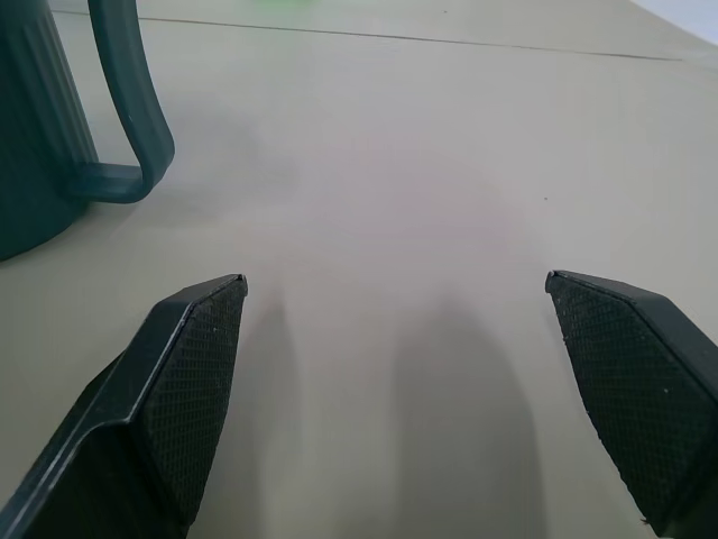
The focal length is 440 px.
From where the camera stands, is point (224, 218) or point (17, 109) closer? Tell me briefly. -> Point (17, 109), by the look of it.
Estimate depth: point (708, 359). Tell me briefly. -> About 6 centimetres.
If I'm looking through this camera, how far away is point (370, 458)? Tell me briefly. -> Approximately 10 centimetres.
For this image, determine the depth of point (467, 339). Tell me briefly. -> Its depth is about 12 centimetres.
